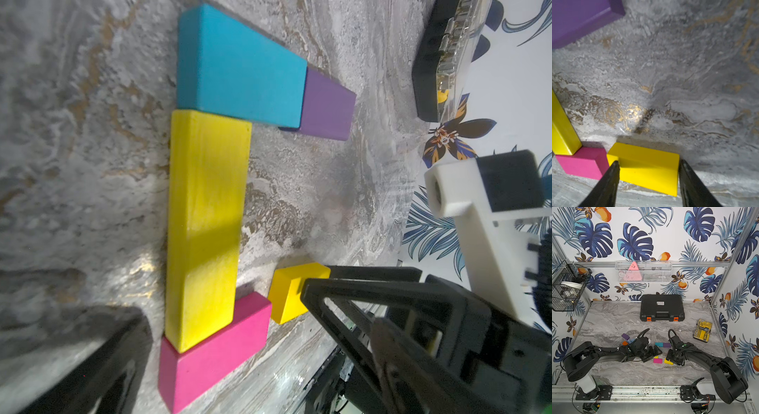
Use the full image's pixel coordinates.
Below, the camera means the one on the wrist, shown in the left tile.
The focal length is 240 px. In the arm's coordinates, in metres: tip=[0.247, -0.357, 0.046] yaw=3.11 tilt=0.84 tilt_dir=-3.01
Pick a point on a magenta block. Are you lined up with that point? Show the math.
Magenta block: at (214, 359)
Going straight down, the gripper lands at: (225, 305)
Offset right in the picture ≈ -0.008 m
Offset up in the picture ≈ -0.024 m
Picture right, in the arm's axes = (cos(yaw), sin(yaw)) = (cos(3.11), sin(3.11)) = (-1.000, 0.032)
Picture up, in the arm's axes = (-sin(yaw), cos(yaw)) = (-0.032, -1.000)
Move = offset right × picture right + offset up × picture up = -0.008 × (-1.000, 0.032) + (-0.024) × (-0.032, -1.000) = (0.009, 0.024) m
New position = tip + move = (0.247, -0.357) + (0.009, 0.024) = (0.256, -0.333) m
Length of the move = √(0.009² + 0.024²) = 0.026 m
Lined up (within 0.02 m)? 0.026 ≥ 0.02, so no
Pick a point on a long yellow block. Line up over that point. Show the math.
Long yellow block: at (209, 218)
Going straight down, the gripper lands at: (225, 305)
Offset right in the picture ≈ -0.004 m
Offset up in the picture ≈ 0.043 m
Picture right, in the arm's axes = (cos(yaw), sin(yaw)) = (cos(3.11), sin(3.11)) = (-1.000, 0.032)
Picture up, in the arm's axes = (-sin(yaw), cos(yaw)) = (-0.032, -1.000)
Move = offset right × picture right + offset up × picture up = -0.004 × (-1.000, 0.032) + 0.043 × (-0.032, -1.000) = (0.003, -0.043) m
New position = tip + move = (0.247, -0.357) + (0.003, -0.043) = (0.250, -0.400) m
Length of the move = √(0.003² + (-0.043)²) = 0.043 m
Lined up to begin with (within 0.02 m)? 0.043 ≥ 0.02, so no
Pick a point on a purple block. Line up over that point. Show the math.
Purple block: at (327, 105)
Going straight down, the gripper lands at: (225, 305)
Offset right in the picture ≈ 0.077 m
Offset up in the picture ≈ 0.081 m
Picture right, in the arm's axes = (cos(yaw), sin(yaw)) = (cos(3.11), sin(3.11)) = (-1.000, 0.032)
Picture up, in the arm's axes = (-sin(yaw), cos(yaw)) = (-0.032, -1.000)
Move = offset right × picture right + offset up × picture up = 0.077 × (-1.000, 0.032) + 0.081 × (-0.032, -1.000) = (-0.080, -0.079) m
New position = tip + move = (0.247, -0.357) + (-0.080, -0.079) = (0.167, -0.436) m
Length of the move = √((-0.080)² + (-0.079)²) = 0.112 m
Lined up to begin with (within 0.02 m)? 0.112 ≥ 0.02, so no
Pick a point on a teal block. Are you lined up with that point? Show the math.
Teal block: at (241, 70)
Going straight down, the gripper lands at: (225, 305)
Offset right in the picture ≈ 0.013 m
Offset up in the picture ≈ 0.092 m
Picture right, in the arm's axes = (cos(yaw), sin(yaw)) = (cos(3.11), sin(3.11)) = (-1.000, 0.032)
Picture up, in the arm's axes = (-sin(yaw), cos(yaw)) = (-0.032, -1.000)
Move = offset right × picture right + offset up × picture up = 0.013 × (-1.000, 0.032) + 0.092 × (-0.032, -1.000) = (-0.016, -0.092) m
New position = tip + move = (0.247, -0.357) + (-0.016, -0.092) = (0.231, -0.449) m
Length of the move = √((-0.016)² + (-0.092)²) = 0.093 m
Lined up (within 0.02 m)? 0.093 ≥ 0.02, so no
